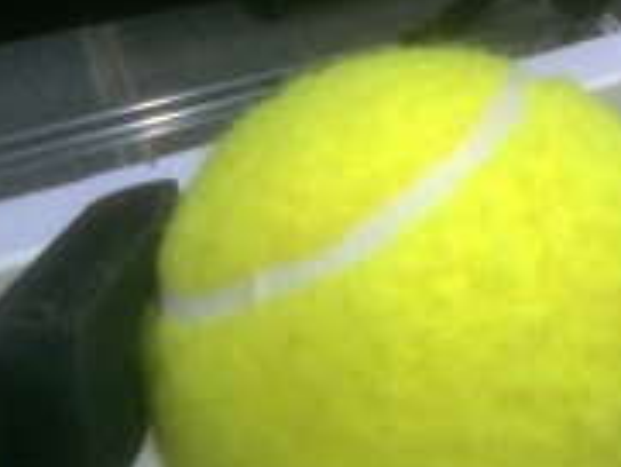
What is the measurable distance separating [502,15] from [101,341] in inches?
57.39

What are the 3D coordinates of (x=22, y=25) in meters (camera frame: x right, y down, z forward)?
(-0.423, -0.308, 1.106)

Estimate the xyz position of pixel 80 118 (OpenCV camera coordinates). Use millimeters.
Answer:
(-367, -186, 1212)

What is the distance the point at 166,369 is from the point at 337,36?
132.6 centimetres

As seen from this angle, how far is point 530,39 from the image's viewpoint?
1.377 m

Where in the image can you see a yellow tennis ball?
(437,334)

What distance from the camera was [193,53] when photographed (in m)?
1.307

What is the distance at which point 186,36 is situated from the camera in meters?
1.334

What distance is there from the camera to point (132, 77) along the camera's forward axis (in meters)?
1.270

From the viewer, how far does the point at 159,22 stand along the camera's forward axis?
1350mm

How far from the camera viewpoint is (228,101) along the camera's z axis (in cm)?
124.2

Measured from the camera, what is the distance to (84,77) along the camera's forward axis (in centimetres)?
126.7

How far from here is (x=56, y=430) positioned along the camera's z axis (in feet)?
0.223
